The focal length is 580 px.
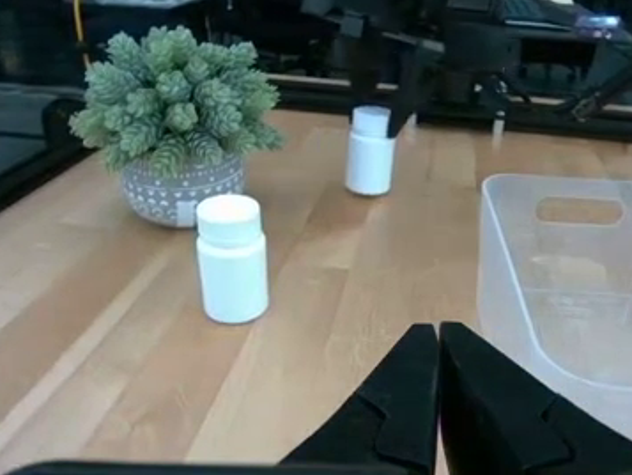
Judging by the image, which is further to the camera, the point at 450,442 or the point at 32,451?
the point at 32,451

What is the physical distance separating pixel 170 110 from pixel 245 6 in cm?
85.1

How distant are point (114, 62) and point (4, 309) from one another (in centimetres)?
18.3

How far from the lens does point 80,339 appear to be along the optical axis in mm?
351

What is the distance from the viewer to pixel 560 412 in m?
0.07

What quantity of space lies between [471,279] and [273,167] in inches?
10.36

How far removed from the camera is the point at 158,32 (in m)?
0.45

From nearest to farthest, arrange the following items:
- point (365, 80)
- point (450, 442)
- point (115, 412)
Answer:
point (450, 442), point (115, 412), point (365, 80)

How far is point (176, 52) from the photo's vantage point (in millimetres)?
418

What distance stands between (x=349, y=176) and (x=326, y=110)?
0.877ft

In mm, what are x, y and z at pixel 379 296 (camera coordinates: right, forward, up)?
(45, 392, -41)

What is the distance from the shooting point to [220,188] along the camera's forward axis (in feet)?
1.50

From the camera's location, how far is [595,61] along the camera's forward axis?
1028mm

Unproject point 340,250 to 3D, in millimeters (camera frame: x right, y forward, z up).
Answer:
(21, 449, -11)

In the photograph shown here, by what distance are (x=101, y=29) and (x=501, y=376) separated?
239.9 cm

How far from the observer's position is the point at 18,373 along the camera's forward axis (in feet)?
1.07

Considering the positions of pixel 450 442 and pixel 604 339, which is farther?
pixel 604 339

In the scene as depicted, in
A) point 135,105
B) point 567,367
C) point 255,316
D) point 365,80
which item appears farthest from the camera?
point 365,80

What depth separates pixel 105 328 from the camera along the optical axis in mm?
361

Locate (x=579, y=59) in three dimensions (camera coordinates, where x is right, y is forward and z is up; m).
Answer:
(0.507, 1.058, 0.342)

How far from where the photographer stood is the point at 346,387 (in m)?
0.32

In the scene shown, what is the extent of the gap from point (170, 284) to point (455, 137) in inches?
17.04

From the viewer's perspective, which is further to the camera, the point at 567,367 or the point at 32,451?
the point at 567,367
